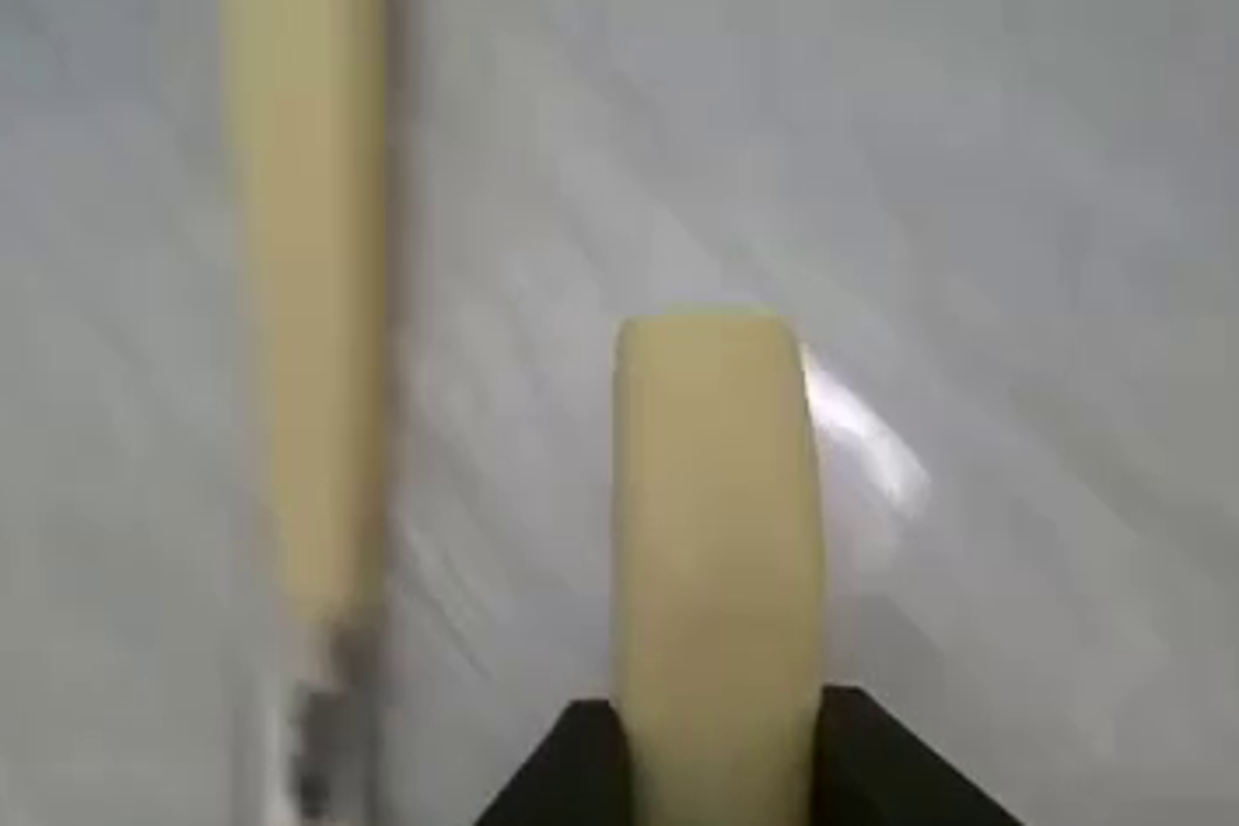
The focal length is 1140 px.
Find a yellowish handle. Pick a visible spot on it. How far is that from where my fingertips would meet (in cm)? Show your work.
Where the fingertips would meet: pixel (677, 753), depth ~ 10.9 cm
Yellowish handle: pixel (323, 243), depth ~ 14.9 cm
Forward = object depth - fingertip depth = 14.9 - 10.9 = 4.0 cm
Right of the fingertips ~ -4.2 cm
Down from the fingertips ~ -6.0 cm
Straight-line distance = sqrt(forward**2 + right**2 + down**2) = sqrt(4.0**2 + (-4.2)**2 + (-6.0)**2) = 8.3 cm
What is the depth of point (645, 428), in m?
0.102
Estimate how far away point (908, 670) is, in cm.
13.2
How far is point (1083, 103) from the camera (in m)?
0.137
